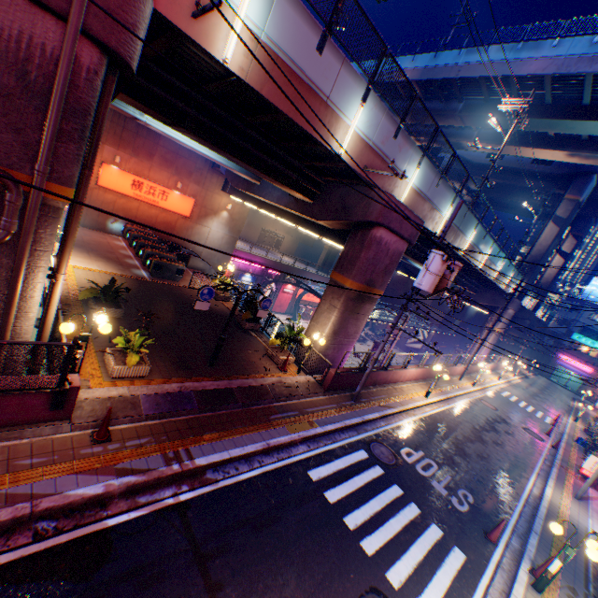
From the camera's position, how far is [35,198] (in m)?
5.95

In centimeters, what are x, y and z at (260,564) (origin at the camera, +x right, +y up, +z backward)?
(-81, -554, -623)

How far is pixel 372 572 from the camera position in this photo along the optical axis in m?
7.10

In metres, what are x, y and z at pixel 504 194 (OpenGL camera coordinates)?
(32.92, 16.73, -48.00)

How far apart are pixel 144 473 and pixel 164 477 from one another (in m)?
0.48

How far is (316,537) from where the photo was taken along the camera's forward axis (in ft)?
24.0

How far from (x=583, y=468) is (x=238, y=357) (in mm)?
20280

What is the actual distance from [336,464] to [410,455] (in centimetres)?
427

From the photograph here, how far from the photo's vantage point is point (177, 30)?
705 centimetres

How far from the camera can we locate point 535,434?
22.3 m

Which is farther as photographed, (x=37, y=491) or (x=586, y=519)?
(x=586, y=519)

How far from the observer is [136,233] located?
2120 centimetres

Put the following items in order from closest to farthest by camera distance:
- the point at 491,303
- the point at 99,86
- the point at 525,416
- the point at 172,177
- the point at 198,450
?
the point at 99,86 < the point at 198,450 < the point at 172,177 < the point at 525,416 < the point at 491,303

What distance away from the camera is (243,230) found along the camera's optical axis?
57.4 metres

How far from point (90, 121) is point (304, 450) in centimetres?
1057

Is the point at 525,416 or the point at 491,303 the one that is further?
the point at 491,303

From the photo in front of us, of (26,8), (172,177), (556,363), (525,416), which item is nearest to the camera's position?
(26,8)

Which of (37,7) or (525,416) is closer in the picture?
(37,7)

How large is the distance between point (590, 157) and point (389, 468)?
3492 cm

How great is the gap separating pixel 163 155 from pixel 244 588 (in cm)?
2481

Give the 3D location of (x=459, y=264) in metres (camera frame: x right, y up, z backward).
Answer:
(6.66, 1.42, -12.43)

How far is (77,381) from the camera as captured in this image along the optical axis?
7.04 metres

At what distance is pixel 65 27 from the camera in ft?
17.7
